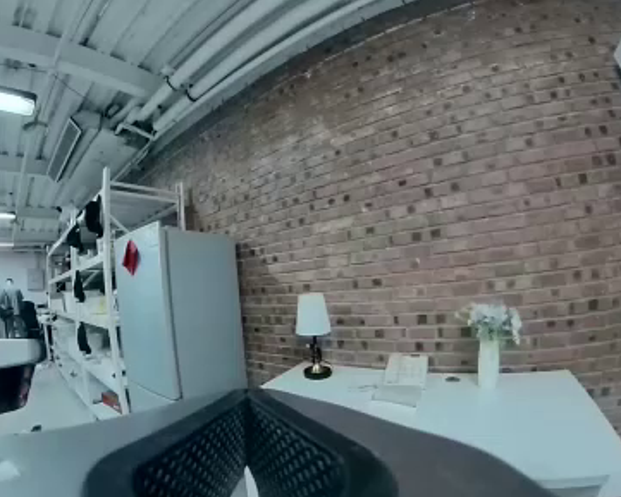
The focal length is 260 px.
Operator: is the camera less than 3.1 m away from the surface at (135, 143)
Robot: Yes
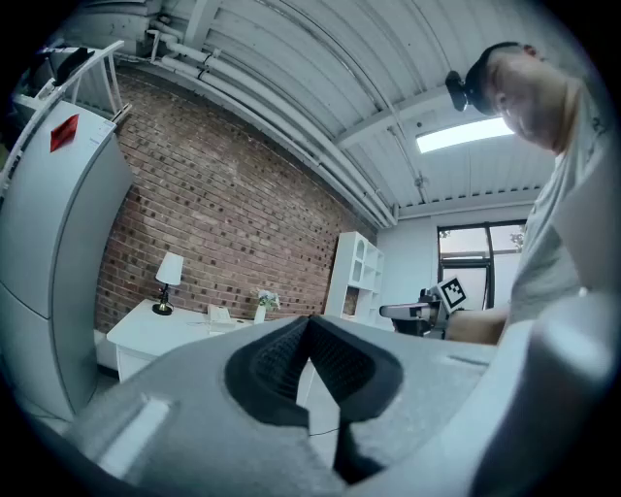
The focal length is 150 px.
Operator: is the camera less than 2.6 m away from the surface at (238, 154)
Robot: Yes
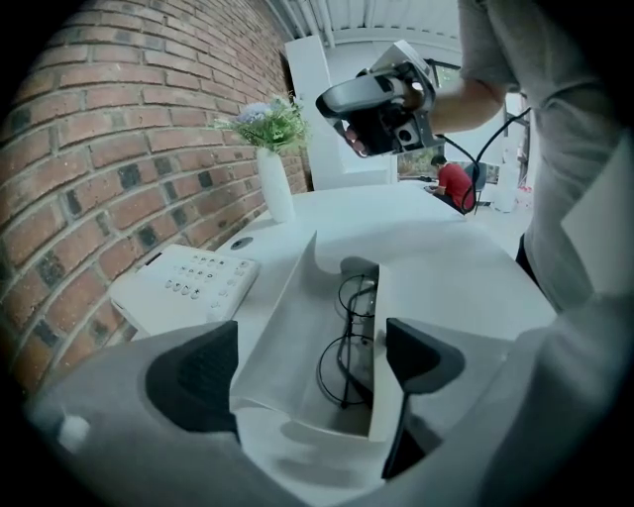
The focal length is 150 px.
Operator: is the camera less than 0.29 m away from the surface at (286, 305)
Robot: Yes
